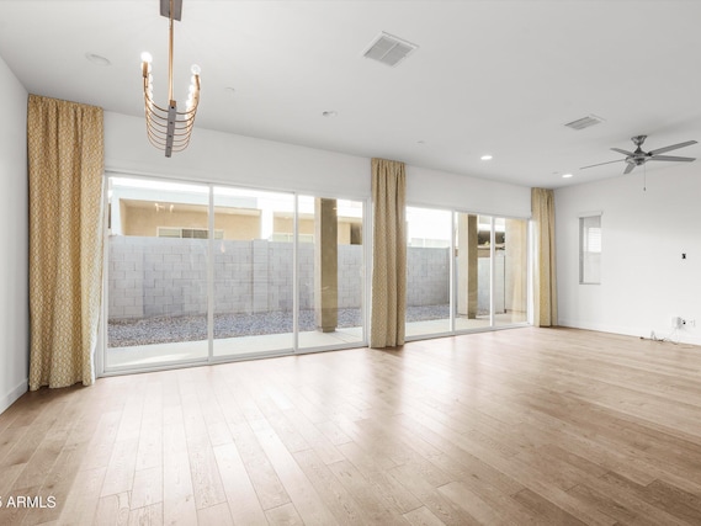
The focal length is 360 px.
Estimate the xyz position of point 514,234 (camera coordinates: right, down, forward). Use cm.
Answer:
(352, -61, 763)

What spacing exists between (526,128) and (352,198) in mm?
2541

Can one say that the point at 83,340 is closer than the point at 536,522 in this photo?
No

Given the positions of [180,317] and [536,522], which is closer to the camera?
[536,522]

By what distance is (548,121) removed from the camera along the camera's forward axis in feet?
13.6

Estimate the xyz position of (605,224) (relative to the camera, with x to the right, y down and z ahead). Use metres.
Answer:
(4.92, -0.74, 6.81)

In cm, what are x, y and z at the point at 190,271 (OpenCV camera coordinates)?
(-202, 11, 464)

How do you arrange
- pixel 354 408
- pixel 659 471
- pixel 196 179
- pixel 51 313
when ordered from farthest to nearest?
pixel 196 179 > pixel 51 313 > pixel 354 408 > pixel 659 471

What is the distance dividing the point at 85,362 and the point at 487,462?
3.86 meters

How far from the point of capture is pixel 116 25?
2608 millimetres

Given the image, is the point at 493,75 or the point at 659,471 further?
the point at 493,75

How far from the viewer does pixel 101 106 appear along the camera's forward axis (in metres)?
3.96

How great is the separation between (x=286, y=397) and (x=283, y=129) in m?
3.13

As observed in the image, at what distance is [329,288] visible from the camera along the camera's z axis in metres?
5.58

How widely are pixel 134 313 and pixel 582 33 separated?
5.18 metres

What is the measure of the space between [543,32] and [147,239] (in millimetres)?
4524

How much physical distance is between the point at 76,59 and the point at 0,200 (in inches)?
52.0

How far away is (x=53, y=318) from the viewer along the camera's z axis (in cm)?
371

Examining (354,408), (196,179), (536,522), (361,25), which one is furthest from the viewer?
(196,179)

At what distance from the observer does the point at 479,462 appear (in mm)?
2205

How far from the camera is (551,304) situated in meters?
7.49

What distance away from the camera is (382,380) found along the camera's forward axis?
391 centimetres

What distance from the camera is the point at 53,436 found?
8.64ft
